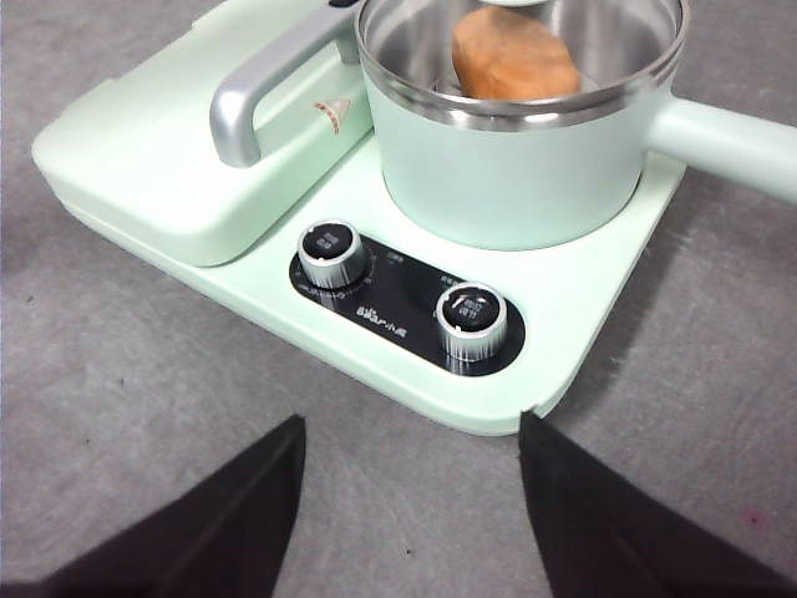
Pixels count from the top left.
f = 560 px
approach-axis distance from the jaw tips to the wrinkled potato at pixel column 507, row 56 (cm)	19.0
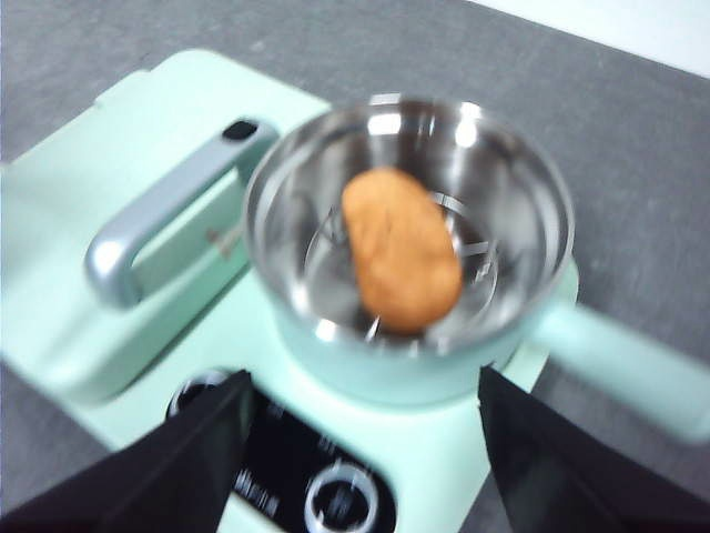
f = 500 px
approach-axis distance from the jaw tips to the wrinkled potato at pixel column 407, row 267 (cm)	10.7
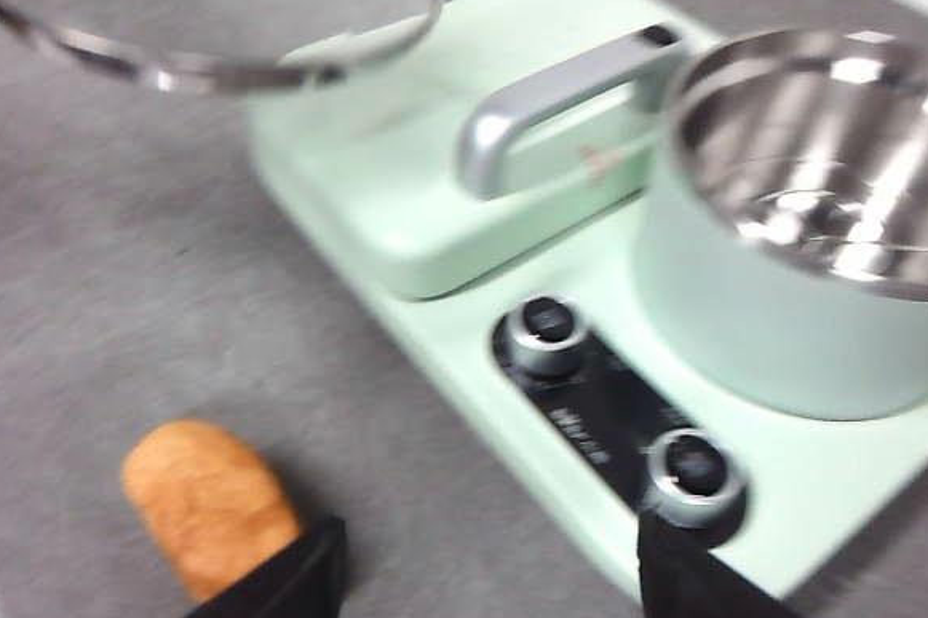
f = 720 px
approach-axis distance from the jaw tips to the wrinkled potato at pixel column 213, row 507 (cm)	14.2
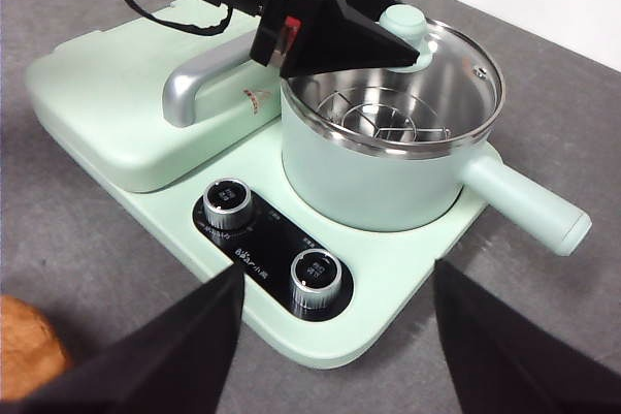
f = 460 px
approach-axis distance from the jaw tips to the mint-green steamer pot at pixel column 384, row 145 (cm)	16.3
